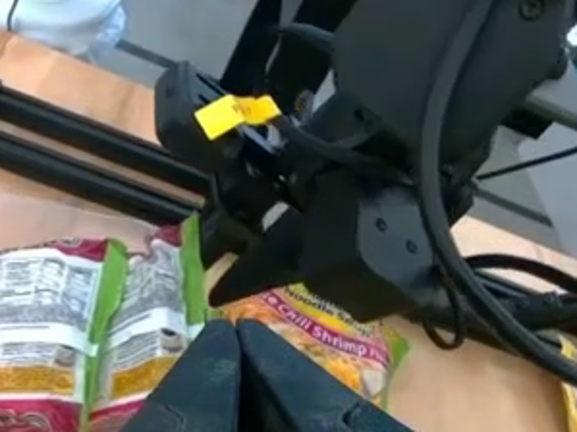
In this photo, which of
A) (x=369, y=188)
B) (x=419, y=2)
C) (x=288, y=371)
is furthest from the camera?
(x=369, y=188)

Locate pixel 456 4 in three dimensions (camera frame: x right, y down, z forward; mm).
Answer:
(47, -61, 195)

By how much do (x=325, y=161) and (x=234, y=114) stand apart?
0.04m

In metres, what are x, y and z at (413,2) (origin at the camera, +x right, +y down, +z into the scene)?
(0.036, -0.063, 0.199)

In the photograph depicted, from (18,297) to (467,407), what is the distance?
14.04 inches

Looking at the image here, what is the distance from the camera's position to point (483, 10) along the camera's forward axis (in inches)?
7.56

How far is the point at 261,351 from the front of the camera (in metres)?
0.09

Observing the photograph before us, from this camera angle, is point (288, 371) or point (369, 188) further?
point (369, 188)

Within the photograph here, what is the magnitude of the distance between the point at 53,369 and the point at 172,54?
2.19 meters

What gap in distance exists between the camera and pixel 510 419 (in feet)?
1.71

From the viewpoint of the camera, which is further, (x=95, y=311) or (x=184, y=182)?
(x=184, y=182)

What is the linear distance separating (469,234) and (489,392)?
0.19m

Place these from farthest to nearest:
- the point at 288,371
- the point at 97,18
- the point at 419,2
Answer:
the point at 97,18 > the point at 419,2 > the point at 288,371

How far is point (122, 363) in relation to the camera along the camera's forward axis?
0.29m

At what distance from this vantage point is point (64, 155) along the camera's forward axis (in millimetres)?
463

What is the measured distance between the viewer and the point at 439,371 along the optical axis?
0.52 meters

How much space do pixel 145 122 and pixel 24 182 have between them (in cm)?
15.1

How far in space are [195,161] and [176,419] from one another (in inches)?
8.21

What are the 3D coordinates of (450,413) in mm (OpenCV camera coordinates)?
(120, 150, 493)

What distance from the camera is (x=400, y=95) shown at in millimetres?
203

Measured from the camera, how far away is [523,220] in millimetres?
2648

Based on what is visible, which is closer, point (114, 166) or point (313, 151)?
point (313, 151)

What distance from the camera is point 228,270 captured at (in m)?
0.35
